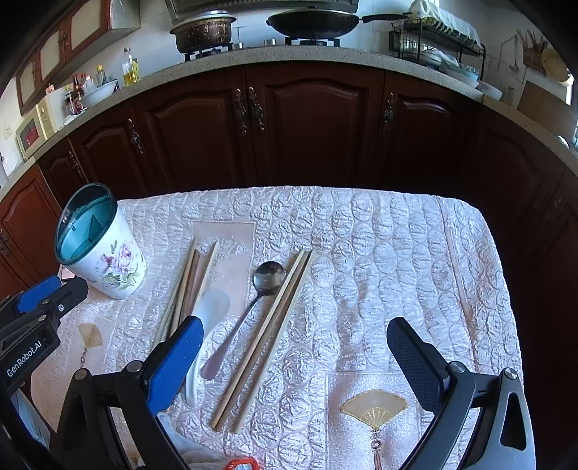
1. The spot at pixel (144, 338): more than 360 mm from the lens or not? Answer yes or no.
no
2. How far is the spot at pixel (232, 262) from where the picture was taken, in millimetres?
approximately 288 mm
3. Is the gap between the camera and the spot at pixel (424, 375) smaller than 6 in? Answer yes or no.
yes
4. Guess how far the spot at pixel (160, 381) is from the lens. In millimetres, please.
approximately 62 mm
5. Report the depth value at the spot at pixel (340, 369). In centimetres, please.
approximately 20 cm
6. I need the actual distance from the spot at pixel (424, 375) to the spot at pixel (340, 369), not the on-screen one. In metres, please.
approximately 0.15 m
